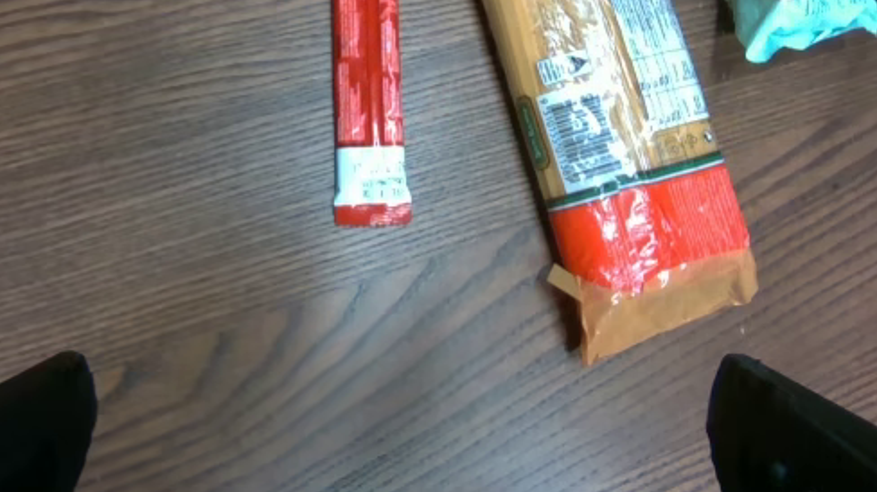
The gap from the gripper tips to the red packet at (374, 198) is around 15.7 centimeters.
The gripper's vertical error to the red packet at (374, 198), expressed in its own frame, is 4.5 centimeters down.
